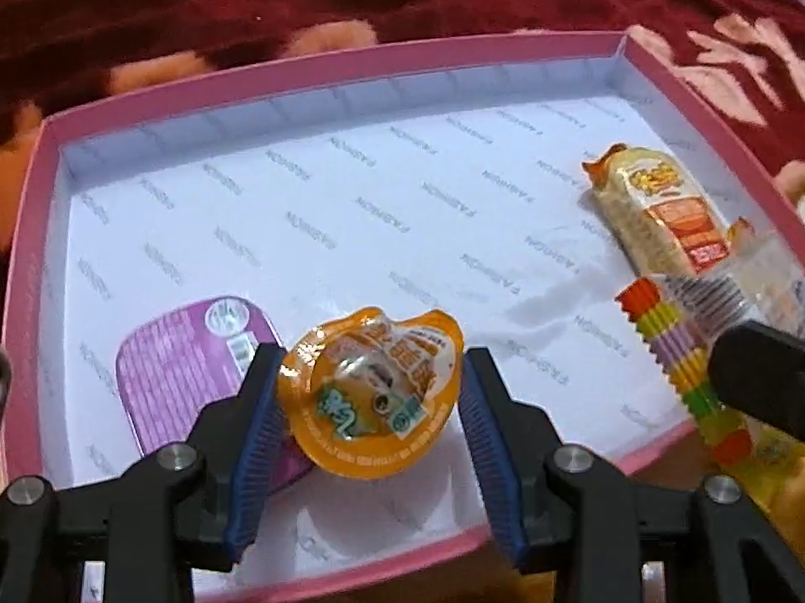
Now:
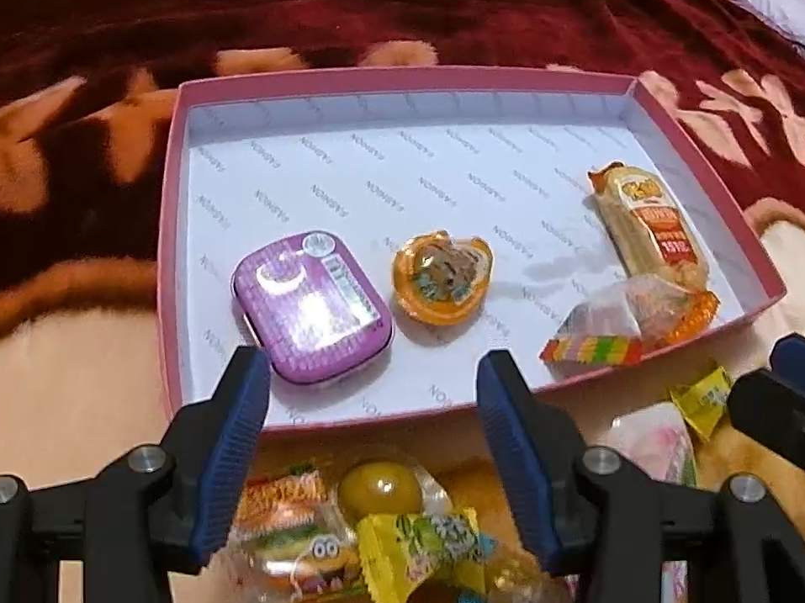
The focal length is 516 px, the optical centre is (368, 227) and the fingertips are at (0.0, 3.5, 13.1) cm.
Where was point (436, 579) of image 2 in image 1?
out of view
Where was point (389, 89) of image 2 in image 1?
[309, 85]
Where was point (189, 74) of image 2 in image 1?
[70, 102]
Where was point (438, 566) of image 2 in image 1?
out of view
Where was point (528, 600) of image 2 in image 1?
out of view
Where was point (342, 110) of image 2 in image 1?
[253, 121]
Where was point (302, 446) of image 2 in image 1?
out of view
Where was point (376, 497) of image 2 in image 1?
out of view
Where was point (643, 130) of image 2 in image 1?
[641, 96]
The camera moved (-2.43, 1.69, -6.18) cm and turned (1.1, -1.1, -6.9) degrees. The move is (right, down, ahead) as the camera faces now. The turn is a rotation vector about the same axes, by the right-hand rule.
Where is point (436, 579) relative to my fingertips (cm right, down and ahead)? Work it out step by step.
In image 1: out of view, so can't triangulate
Depth by eye ≈ 12.6 cm
Right of the camera ≈ 2.0 cm
Down from the camera ≈ 10.4 cm
From the fingertips = (right, down, depth) − fingertips = (2.0, 10.4, 12.6) − (0.0, 3.5, 13.1) = (2.0, 6.9, -0.5) cm
Between the fingers? no
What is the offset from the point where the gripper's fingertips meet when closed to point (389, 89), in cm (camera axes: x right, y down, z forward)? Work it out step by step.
In image 1: (309, 85)
Lens distortion: small
Without the rotation = (309, 85) rotated by (-1.1, 1.1, 6.9) degrees = (336, 90)
Disparity in x = 336 − 389 = -53 px
Pixels from centre = 336 − 368 = -32 px
Depth = (focal length × move right − pixels from centre × move ahead) / disparity = (516 × (-2.43) − (-32) × (-6.18)) / (-53) = (-1253.88 − 197.76) / (-53) = -1451.64 / (-53) = 27.4 cm
Right of the camera ≈ 1.1 cm
Down from the camera ≈ -7.5 cm
From the fingertips = (right, down, depth) − fingertips = (1.1, -7.5, 27.4) − (0.0, 3.5, 13.1) = (1.1, -11.0, 14.3) cm
Between the fingers? no
